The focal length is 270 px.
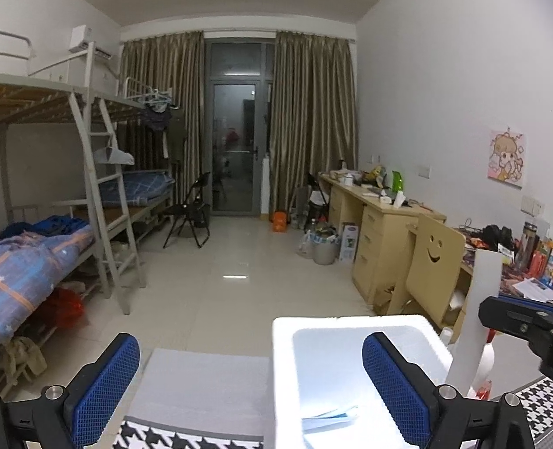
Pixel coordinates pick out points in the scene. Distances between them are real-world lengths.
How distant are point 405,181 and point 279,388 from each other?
101.21 inches

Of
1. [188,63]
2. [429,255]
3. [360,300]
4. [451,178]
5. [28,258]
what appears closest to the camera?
[28,258]

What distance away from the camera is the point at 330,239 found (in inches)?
96.49

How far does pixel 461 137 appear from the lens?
4.979 ft

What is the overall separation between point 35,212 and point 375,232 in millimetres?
2682

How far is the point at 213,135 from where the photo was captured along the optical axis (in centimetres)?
360.0

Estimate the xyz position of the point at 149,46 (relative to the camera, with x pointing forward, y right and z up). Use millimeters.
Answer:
(2935, -1704, 2622)

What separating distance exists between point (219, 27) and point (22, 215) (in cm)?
330.8

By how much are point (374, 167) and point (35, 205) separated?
341.2 centimetres

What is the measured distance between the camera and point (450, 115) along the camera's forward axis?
1611mm

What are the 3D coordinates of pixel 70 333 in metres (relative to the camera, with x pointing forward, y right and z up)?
(1.217, -1.282, -0.653)

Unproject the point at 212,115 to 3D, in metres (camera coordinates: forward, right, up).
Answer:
(3.503, -0.860, 1.548)

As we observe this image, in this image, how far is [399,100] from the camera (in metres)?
2.351

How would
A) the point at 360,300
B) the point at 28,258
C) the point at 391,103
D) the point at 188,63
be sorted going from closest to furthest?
the point at 28,258
the point at 360,300
the point at 391,103
the point at 188,63

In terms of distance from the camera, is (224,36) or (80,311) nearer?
(80,311)

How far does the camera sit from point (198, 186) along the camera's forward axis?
2.580m

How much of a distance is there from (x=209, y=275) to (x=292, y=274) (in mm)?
714

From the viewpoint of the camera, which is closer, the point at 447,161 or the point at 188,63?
the point at 447,161

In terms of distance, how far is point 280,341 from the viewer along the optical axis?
227mm

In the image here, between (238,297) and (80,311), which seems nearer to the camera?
(80,311)

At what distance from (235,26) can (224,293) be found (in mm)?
3454

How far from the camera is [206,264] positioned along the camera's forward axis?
2.375 meters

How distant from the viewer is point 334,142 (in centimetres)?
357.6
